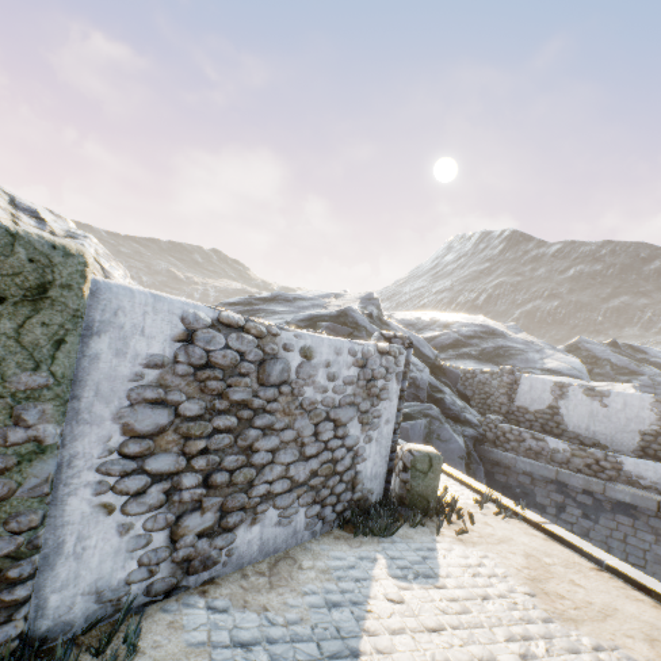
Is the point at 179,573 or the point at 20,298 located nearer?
the point at 20,298

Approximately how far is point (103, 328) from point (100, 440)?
0.96 meters

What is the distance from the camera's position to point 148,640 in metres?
3.81

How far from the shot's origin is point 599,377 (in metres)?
32.3

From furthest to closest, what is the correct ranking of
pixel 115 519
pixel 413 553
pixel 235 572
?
pixel 413 553 > pixel 235 572 > pixel 115 519

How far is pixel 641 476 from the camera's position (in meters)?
12.8

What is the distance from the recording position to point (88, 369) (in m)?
3.62

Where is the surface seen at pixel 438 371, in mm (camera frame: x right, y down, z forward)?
(4812, 1876, 18941)

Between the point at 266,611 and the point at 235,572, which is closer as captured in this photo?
the point at 266,611

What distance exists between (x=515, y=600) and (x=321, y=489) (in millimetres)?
2878

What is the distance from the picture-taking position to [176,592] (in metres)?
4.50

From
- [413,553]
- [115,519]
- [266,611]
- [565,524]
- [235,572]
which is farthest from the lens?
[565,524]

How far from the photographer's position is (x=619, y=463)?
1324 centimetres

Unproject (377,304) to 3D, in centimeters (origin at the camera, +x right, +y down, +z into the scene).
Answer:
(296, -157, 2681)

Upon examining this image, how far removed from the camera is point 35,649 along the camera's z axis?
346 centimetres

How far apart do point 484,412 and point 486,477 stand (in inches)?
119

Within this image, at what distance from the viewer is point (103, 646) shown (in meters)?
3.58

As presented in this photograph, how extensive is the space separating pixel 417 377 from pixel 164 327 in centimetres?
1377

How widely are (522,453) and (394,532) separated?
10.7 m

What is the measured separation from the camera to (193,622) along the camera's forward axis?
4113 millimetres

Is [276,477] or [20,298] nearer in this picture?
[20,298]

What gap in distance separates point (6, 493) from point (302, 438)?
332 cm

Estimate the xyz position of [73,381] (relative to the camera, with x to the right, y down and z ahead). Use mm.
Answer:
(-2025, 413, 3543)
